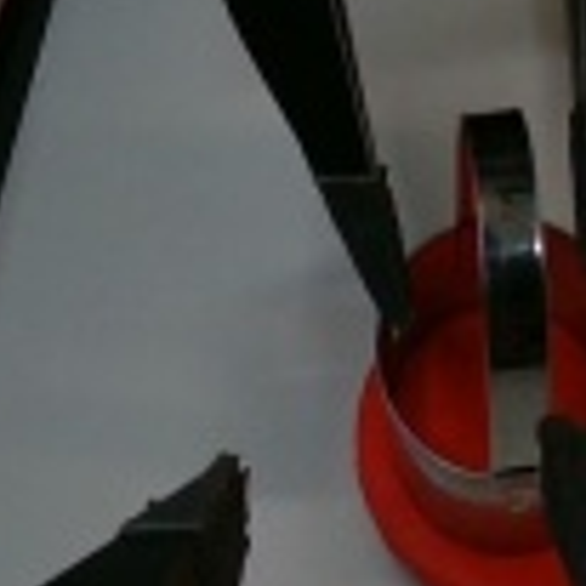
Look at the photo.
[request] Check if pixel (537, 486) is closer to camera than pixel (241, 355). Yes or no?
[reply] Yes
[request] how far away is pixel (156, 270) from the camera in this shot
Tell me briefly.
[reply] Its depth is about 25.8 centimetres.
[request] Give the depth of pixel (54, 366) relative to the camera. Tell me briefly.
[reply] 24.8 centimetres or so.
[request] Report the depth value at pixel (54, 162). Tell me briefly.
[reply] It's about 28.8 centimetres away.
